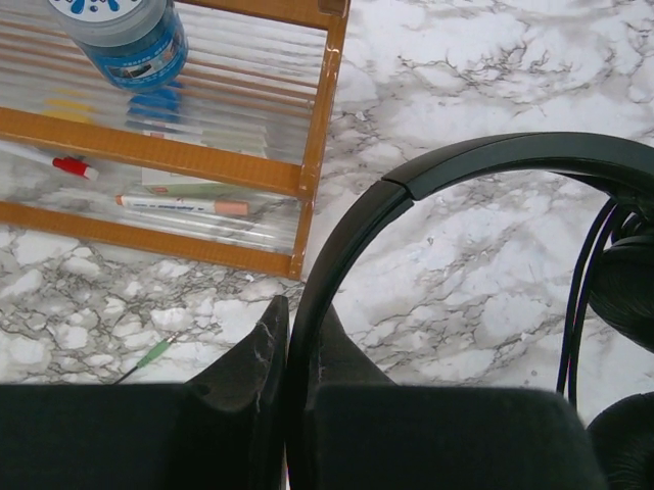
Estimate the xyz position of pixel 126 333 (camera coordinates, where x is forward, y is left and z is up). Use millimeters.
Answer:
(417, 191, -84)

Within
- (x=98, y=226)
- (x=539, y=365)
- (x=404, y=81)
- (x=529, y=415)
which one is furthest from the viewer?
(x=404, y=81)

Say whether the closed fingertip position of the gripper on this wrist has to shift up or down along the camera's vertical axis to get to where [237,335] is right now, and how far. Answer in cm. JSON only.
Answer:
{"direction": "down", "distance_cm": 6.6}

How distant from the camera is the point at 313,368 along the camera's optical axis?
86 mm

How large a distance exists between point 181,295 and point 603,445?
36.4cm

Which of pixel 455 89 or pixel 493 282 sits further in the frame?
pixel 455 89

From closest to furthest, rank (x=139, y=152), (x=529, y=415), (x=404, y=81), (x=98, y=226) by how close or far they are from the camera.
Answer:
1. (x=529, y=415)
2. (x=139, y=152)
3. (x=98, y=226)
4. (x=404, y=81)

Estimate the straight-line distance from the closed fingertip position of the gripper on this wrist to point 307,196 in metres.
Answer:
0.15

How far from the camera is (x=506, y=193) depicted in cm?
46.8

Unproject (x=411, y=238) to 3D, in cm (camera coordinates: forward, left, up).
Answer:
(45.2, -8.6, 0.7)

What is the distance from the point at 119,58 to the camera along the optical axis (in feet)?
0.85

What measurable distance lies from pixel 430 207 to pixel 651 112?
0.28 meters

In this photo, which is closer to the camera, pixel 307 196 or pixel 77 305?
pixel 307 196

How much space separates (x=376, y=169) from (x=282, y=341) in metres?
0.38

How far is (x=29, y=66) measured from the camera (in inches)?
17.45

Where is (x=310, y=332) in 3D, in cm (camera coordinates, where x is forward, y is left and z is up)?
(10.1, 0.4, -2.0)

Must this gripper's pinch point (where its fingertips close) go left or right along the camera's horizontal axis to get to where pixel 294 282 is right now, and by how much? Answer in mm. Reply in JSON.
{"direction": "left", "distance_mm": 24}

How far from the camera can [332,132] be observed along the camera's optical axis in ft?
1.53

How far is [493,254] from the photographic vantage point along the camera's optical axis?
1.493 ft

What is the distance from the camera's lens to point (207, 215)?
43.2 cm

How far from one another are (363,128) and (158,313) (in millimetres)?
279

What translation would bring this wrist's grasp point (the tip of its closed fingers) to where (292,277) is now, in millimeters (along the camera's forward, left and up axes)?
(263, 24, -9)

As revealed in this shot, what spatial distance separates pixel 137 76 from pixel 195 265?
0.658ft

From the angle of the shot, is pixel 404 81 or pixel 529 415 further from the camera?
pixel 404 81

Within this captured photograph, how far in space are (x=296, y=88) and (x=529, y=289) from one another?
31.9 cm

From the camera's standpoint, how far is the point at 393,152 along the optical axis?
1.531ft

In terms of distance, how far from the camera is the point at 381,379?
0.08 m
